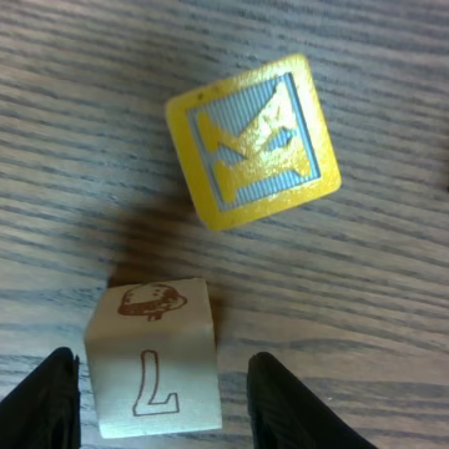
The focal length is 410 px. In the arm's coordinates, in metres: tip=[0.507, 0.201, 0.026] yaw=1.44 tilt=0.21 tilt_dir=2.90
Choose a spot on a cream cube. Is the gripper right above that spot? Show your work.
Cream cube: pixel (150, 342)
Going straight down, the gripper lands at: (172, 371)
Gap right in the picture ≈ -0.005 m
Gap up in the picture ≈ 0.009 m
Picture right, in the arm's axes = (cos(yaw), sin(yaw)) = (cos(1.44), sin(1.44)) = (0.130, 0.991)
Picture up, in the arm's axes = (-sin(yaw), cos(yaw)) = (-0.991, 0.130)
Move = gap right × picture right + gap up × picture up = -0.005 × (0.130, 0.991) + 0.009 × (-0.991, 0.130) = (-0.010, -0.004) m
New position = tip + move = (0.507, 0.201) + (-0.010, -0.004) = (0.497, 0.197) m
Length of the move = √((-0.010)² + (-0.004)²) = 0.011 m
Lined up (within 0.02 m)? 0.011 < 0.02, so yes
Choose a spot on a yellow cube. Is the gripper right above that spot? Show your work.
Yellow cube: pixel (247, 126)
Going straight down, the gripper lands at: (172, 371)
Gap right in the picture ≈ 0.015 m
Gap up in the picture ≈ 0.055 m
Picture right, in the arm's axes = (cos(yaw), sin(yaw)) = (cos(1.44), sin(1.44)) = (0.130, 0.991)
Picture up, in the arm's axes = (-sin(yaw), cos(yaw)) = (-0.991, 0.130)
Move = gap right × picture right + gap up × picture up = 0.015 × (0.130, 0.991) + 0.055 × (-0.991, 0.130) = (-0.053, 0.022) m
New position = tip + move = (0.507, 0.201) + (-0.053, 0.022) = (0.454, 0.223) m
Length of the move = √((-0.053)² + 0.022²) = 0.057 m
Lined up (within 0.02 m)? 0.057 ≥ 0.02, so no
